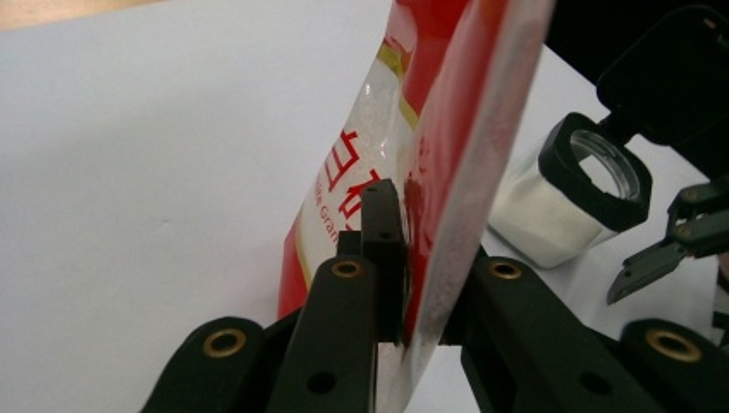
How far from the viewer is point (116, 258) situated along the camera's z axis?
186mm

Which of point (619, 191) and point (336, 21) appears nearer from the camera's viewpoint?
point (619, 191)

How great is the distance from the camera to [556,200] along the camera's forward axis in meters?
0.24

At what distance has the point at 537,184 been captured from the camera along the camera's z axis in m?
0.24

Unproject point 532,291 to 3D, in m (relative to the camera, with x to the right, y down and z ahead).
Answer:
(0.031, 0.016, 0.069)

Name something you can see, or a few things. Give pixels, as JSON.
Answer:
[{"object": "glass jar", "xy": [568, 202]}]

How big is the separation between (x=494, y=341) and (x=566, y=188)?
198 mm

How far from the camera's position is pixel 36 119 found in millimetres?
208

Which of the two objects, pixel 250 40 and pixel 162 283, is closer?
pixel 162 283

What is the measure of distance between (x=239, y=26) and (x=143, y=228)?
0.19 m

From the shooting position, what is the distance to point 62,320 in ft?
0.55

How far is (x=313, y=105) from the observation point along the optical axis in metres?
0.29

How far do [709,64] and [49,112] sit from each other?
1.288 ft

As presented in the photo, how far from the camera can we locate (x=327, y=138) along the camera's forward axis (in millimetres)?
277

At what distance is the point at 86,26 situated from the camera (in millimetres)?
252

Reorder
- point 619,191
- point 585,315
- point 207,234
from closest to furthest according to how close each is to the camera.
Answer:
point 207,234, point 619,191, point 585,315

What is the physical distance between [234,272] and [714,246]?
0.25 meters

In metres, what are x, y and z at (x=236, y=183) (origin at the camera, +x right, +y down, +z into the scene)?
(-0.079, -0.014, 0.231)
